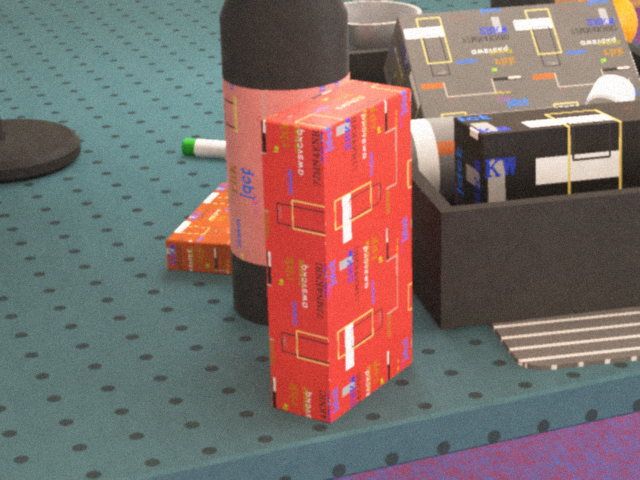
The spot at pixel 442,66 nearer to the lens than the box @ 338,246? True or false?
False.
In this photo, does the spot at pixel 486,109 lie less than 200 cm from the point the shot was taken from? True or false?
True.
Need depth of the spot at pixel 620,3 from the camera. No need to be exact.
151 cm.
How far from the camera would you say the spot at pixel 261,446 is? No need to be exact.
82 cm.
